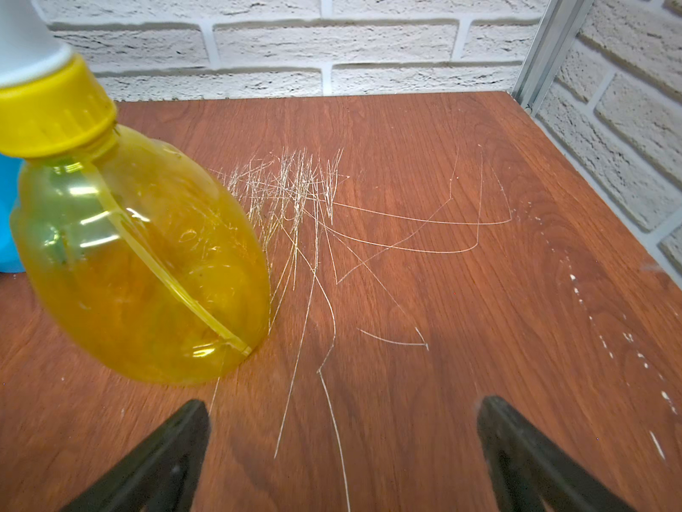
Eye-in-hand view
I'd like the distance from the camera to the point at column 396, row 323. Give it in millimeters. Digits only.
188

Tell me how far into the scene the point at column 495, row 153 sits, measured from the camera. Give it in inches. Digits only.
11.8

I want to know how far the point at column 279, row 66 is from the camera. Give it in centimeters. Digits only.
37.2

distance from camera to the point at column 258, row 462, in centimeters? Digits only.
14.6

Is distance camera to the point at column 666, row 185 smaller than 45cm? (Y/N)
Y

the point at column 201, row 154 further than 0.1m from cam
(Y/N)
Y

